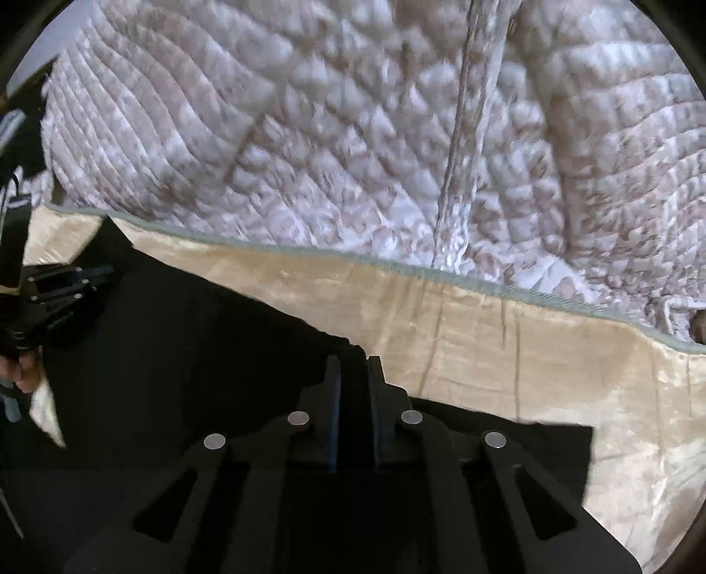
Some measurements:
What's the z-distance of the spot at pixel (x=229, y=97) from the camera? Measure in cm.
15.6
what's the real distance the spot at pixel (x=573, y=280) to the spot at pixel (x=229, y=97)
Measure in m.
0.334
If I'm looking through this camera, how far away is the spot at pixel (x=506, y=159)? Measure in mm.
166
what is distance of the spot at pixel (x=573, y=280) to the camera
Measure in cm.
18.7
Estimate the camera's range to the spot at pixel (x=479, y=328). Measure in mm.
161
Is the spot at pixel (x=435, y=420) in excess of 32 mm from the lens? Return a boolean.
true
